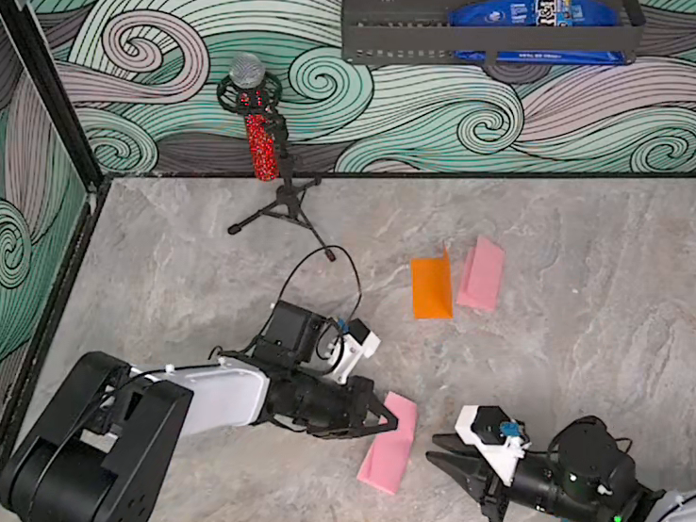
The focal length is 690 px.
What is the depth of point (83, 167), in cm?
122.5
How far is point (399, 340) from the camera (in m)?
1.022
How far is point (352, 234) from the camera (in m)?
1.154
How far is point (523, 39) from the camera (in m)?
0.910
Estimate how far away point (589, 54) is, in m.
0.919
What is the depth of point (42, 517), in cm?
47.3
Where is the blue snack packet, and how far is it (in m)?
(553, 4), 0.917 m
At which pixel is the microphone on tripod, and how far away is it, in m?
(249, 89), 1.003 m
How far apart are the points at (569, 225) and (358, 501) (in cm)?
57.8
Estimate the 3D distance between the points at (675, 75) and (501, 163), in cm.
32.2
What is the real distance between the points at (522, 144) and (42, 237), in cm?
83.0
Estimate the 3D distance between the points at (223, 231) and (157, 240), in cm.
10.8
